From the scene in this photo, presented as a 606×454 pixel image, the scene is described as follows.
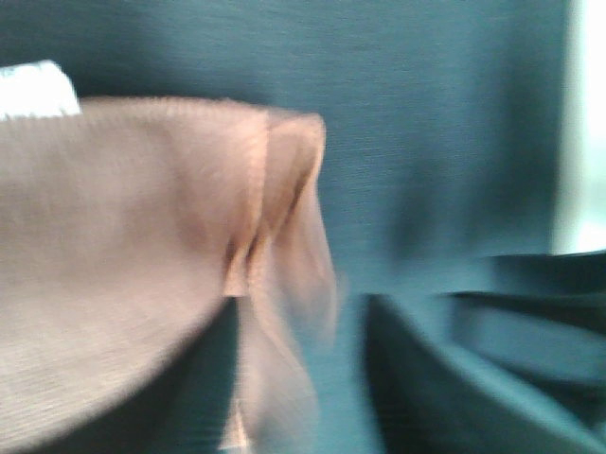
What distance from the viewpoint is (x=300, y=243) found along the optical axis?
0.222 m

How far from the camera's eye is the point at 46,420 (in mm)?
164

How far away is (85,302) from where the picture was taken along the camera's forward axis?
6.59 inches

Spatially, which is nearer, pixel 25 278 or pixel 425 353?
pixel 425 353

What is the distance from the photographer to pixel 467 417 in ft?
0.226

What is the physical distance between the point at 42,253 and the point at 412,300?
0.665 ft

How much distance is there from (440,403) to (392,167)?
18.8 cm

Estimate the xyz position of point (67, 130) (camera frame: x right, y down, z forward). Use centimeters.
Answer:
(-7.7, -2.5, 15.6)

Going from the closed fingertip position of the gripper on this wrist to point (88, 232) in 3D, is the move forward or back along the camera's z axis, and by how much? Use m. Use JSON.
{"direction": "forward", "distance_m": 0.044}

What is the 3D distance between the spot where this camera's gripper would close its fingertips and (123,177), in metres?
0.091

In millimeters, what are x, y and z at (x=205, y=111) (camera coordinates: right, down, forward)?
(-38, -38, 185)

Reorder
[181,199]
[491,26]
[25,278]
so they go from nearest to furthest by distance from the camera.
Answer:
1. [25,278]
2. [181,199]
3. [491,26]

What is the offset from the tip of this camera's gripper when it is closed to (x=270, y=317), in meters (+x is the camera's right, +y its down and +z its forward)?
(-0.014, 0.020, 0.097)

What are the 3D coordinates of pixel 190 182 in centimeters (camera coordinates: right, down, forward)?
(-4.4, -1.0, 18.6)

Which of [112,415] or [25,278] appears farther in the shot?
[25,278]

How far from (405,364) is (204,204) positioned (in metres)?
0.115

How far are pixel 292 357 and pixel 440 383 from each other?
158 mm

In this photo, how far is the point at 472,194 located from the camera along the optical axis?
31.0 centimetres

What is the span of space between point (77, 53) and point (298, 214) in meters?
0.111

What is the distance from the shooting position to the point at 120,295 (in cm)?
17.5

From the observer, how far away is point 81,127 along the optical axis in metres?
0.158

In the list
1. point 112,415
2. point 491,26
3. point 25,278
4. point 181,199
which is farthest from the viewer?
point 491,26

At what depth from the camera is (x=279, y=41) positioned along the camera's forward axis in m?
0.201

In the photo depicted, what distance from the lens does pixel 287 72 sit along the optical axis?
0.206 meters

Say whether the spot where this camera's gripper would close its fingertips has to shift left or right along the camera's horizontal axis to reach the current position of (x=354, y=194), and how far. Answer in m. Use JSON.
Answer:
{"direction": "right", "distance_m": 0.028}
